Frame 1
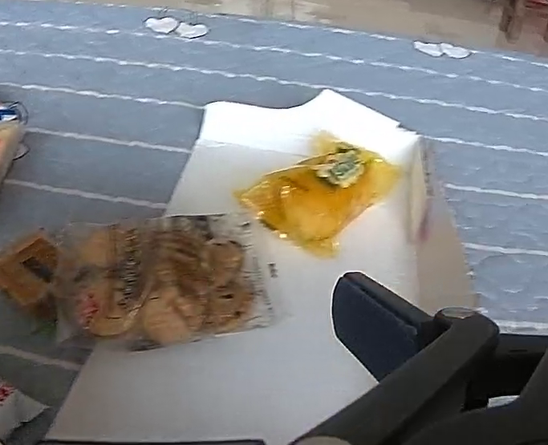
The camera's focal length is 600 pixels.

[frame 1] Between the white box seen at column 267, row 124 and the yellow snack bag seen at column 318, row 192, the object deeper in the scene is the white box.
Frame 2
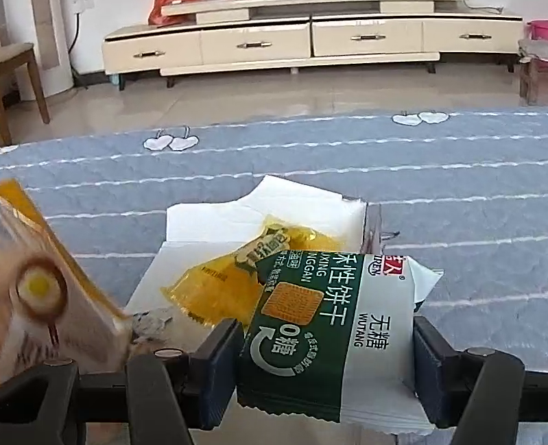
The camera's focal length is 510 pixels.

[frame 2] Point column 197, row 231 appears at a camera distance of 36.9 centimetres.
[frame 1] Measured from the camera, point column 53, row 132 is 36.5 centimetres away.
